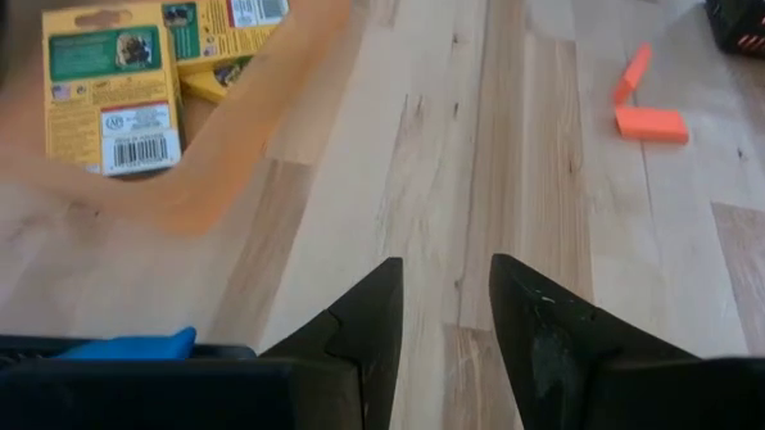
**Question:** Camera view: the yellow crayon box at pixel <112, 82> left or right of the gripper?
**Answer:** Left.

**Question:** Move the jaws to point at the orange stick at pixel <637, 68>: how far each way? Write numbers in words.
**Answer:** Right one hundred seventy-one millimetres and up forty-four millimetres.

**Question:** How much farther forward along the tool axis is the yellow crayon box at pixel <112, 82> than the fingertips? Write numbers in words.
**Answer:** One hundred sixty-six millimetres.

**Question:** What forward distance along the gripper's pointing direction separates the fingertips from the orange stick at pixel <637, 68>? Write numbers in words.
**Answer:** Two hundred fifty-seven millimetres.

